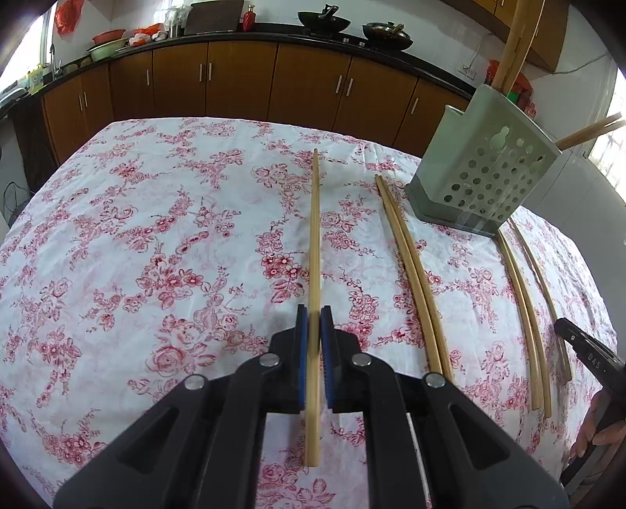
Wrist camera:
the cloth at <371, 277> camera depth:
0.15 m
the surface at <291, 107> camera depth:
1.10 m
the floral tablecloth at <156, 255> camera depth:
0.13 m
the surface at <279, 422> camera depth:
0.09 m
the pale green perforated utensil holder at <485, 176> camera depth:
0.16 m
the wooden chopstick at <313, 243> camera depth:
0.15 m
